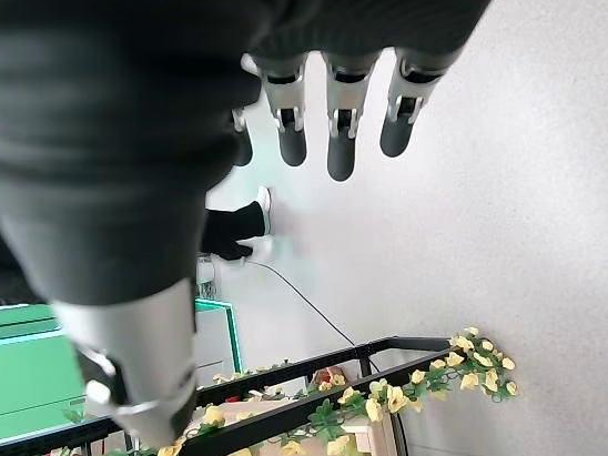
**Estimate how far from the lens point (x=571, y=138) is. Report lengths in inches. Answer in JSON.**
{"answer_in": 28.4}

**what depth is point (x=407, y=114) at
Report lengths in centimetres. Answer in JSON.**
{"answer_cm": 15.6}

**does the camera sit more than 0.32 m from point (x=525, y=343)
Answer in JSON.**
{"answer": true}

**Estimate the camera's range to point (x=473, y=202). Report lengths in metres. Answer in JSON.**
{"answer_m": 0.908}

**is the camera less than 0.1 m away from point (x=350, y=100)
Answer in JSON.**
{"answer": false}

